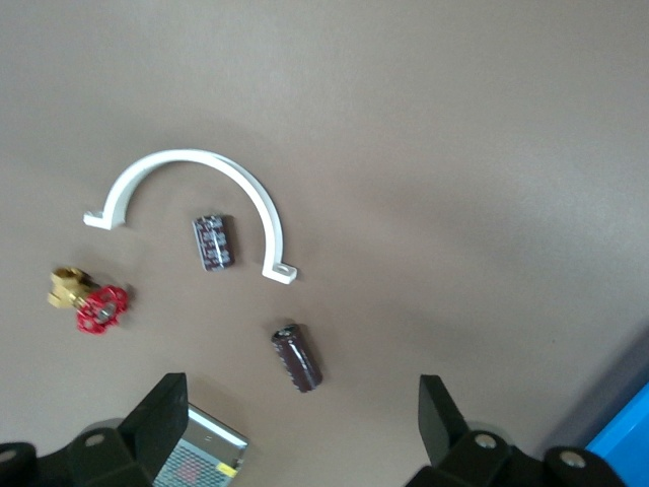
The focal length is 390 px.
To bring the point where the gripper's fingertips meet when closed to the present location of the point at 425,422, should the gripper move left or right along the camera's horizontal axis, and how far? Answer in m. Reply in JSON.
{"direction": "right", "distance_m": 0.045}

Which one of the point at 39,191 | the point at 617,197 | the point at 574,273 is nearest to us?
the point at 617,197

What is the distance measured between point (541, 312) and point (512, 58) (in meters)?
0.224

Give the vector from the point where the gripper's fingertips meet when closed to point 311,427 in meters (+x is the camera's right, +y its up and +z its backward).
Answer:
(-0.007, -0.134, -0.264)

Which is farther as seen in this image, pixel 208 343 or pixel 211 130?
pixel 208 343

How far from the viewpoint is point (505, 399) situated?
1.293 feet

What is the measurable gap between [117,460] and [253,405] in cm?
35.5

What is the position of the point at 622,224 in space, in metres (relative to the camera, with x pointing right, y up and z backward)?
(0.253, 0.020, -0.335)

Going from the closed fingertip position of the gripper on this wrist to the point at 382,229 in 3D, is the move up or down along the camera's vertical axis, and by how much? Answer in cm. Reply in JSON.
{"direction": "up", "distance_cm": 7.9}

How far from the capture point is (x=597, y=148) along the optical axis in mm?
320

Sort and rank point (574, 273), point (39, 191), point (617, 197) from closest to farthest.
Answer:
point (617, 197) < point (574, 273) < point (39, 191)

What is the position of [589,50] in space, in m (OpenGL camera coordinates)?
(0.202, 0.152, -0.300)

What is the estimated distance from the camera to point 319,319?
389 mm

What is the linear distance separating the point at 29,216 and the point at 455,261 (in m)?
0.418

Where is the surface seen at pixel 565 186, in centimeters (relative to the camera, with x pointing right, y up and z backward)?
(20.1, 5.2, -33.0)

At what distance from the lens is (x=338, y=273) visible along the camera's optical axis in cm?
37.4

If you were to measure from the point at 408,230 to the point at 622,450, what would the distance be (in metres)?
0.319

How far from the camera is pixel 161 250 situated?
1.264 feet

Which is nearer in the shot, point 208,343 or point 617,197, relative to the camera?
point 617,197

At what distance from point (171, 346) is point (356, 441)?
0.225 meters

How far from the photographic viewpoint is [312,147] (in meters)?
0.343

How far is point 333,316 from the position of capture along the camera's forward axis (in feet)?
1.269

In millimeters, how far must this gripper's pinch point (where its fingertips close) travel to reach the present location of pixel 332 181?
222

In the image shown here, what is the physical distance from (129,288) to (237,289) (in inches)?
4.54

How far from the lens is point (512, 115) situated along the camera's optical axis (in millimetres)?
319

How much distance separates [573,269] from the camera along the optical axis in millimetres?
350

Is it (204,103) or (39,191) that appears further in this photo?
(39,191)
